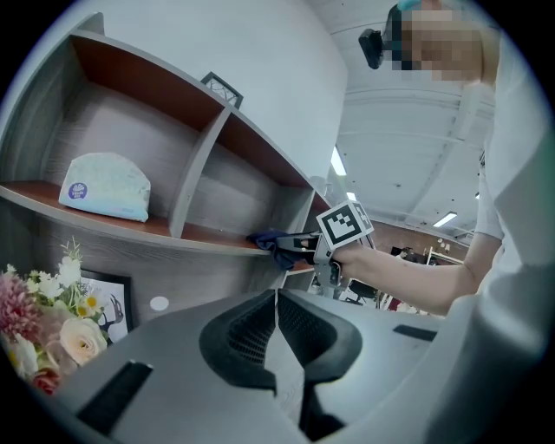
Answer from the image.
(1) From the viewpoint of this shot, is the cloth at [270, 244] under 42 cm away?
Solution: Yes.
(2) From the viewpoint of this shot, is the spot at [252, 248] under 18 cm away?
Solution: No.
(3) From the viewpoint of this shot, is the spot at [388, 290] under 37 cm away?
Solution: Yes.
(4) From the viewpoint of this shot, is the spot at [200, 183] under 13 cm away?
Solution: No.
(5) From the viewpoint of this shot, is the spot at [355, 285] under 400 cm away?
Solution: Yes.
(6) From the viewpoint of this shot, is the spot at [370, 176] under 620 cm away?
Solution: Yes.
